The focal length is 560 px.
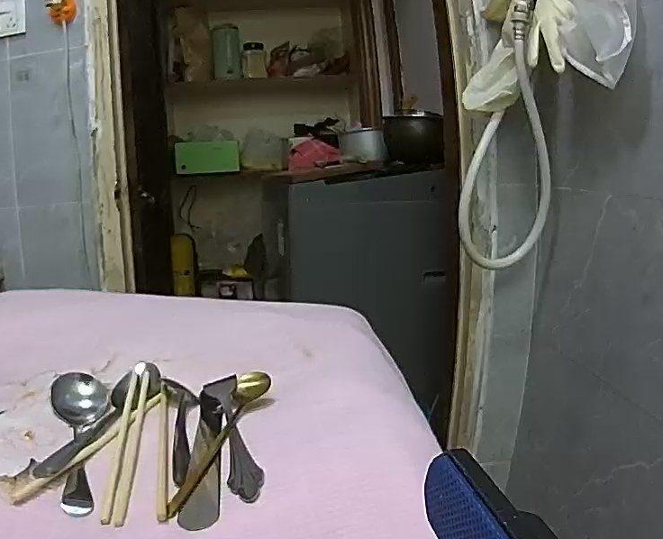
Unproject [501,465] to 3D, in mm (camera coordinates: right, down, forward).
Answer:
(405, 429, 1168)

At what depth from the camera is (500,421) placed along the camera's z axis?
1148mm

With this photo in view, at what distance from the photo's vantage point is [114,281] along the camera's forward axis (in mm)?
999

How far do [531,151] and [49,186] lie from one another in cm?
93.5

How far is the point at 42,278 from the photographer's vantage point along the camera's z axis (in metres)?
0.96

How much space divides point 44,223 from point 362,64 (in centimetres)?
160.9

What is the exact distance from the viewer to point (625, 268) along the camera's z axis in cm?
77.8

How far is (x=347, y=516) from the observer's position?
246mm

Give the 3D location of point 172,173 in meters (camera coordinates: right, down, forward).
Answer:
(-0.598, -0.372, 2.038)

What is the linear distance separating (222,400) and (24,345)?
25.0 centimetres

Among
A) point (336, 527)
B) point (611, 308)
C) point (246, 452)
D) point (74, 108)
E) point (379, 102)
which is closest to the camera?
point (336, 527)

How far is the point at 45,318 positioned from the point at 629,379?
0.82 metres

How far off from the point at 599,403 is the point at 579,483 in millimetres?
156

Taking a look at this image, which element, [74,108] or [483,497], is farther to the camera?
[74,108]

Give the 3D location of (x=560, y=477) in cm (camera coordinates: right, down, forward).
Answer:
(45.8, 37.7, 94.4)

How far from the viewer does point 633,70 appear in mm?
696

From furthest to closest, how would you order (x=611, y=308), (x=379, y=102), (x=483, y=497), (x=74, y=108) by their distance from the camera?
(x=379, y=102), (x=74, y=108), (x=611, y=308), (x=483, y=497)

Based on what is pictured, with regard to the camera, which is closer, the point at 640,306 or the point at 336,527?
the point at 336,527

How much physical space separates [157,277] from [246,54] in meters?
1.12

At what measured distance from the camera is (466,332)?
1.14 metres

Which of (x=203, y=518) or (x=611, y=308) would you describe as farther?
(x=611, y=308)

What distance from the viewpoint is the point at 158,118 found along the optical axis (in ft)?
6.28

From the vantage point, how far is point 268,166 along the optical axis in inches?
87.58
